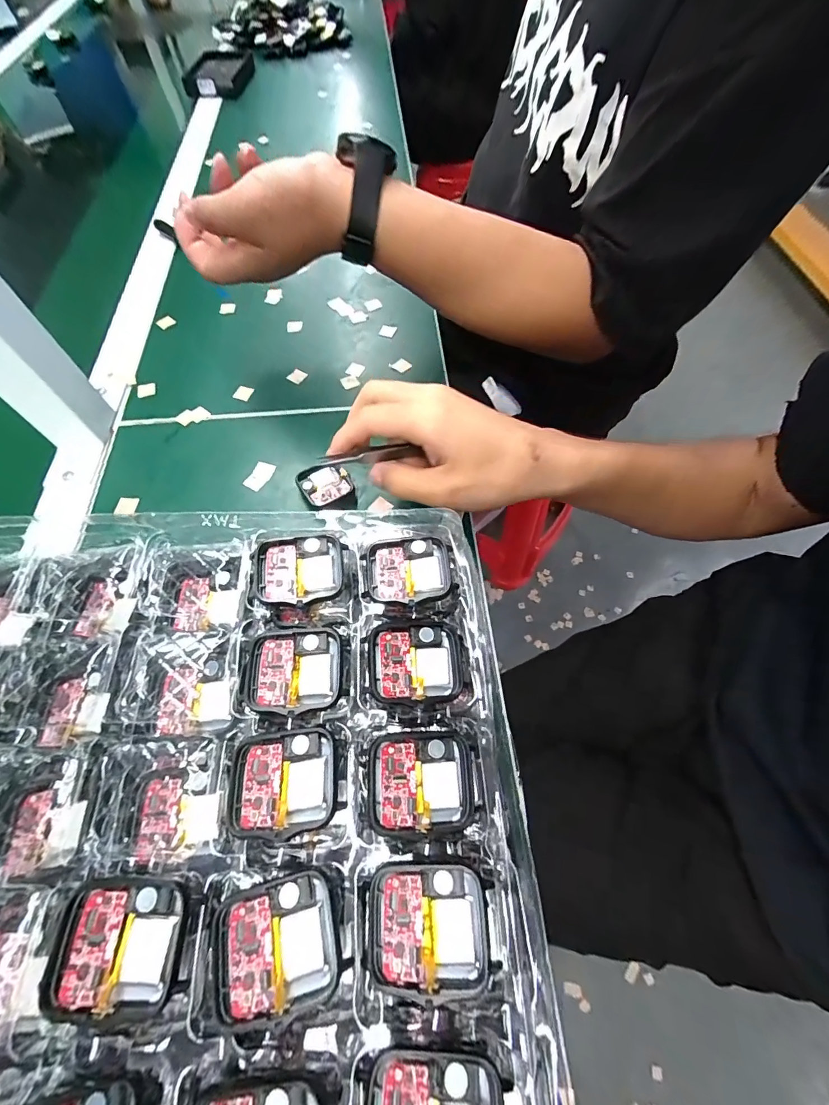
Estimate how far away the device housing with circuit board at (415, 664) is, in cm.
20.0
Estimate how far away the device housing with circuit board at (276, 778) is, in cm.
17.4
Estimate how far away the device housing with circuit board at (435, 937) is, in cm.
15.5
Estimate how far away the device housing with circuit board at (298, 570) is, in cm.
21.7
